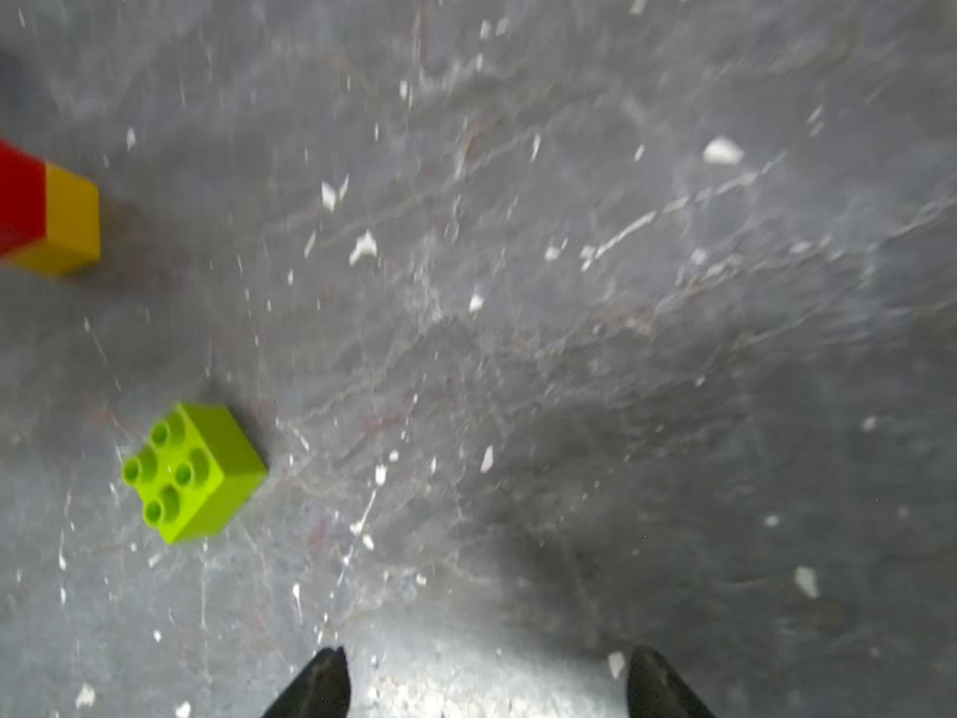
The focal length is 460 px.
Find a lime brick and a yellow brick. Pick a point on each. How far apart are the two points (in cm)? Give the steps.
Lime brick: pixel (193, 474), depth ~ 14.7 cm
Yellow brick: pixel (66, 250), depth ~ 18.7 cm
Gap across the image ~ 11.2 cm
Depth gap = 18.7 - 14.7 = 4.0 cm
Distance = sqrt(gap across the image**2 + depth gap**2) = sqrt(11.2**2 + 4.0**2) = 11.9 cm
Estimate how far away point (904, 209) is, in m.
0.11
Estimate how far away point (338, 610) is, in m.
0.15
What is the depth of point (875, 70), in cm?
11.4
